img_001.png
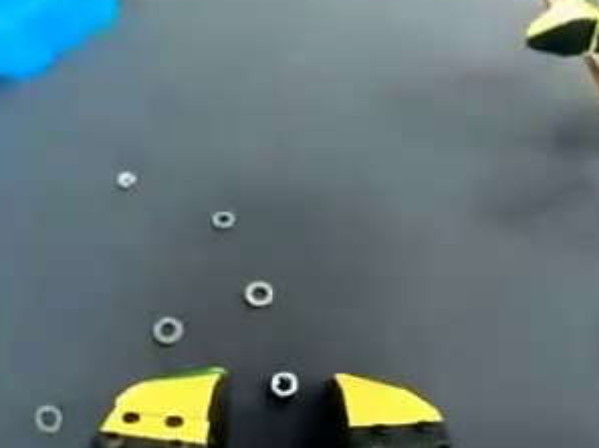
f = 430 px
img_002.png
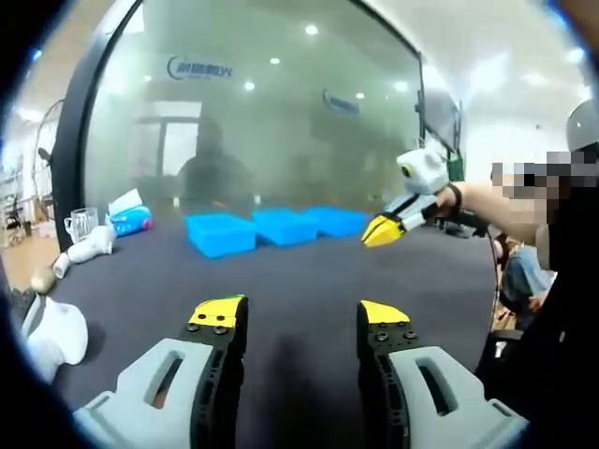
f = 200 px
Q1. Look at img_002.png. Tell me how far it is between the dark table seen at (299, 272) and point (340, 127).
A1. 72.5 cm

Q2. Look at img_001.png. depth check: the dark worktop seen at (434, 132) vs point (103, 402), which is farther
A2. The dark worktop seen at (434, 132)

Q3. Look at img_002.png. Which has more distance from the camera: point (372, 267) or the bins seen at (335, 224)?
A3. The bins seen at (335, 224)

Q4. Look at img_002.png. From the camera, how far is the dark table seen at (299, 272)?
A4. 34.3 cm

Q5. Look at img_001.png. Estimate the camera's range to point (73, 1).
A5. 24.3 cm

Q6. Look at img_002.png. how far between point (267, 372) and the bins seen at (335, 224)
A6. 45.1 cm

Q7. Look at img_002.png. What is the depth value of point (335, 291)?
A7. 27.9 cm

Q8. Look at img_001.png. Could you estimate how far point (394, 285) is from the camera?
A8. 15.7 cm

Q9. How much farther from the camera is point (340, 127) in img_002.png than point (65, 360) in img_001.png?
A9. 70.6 cm

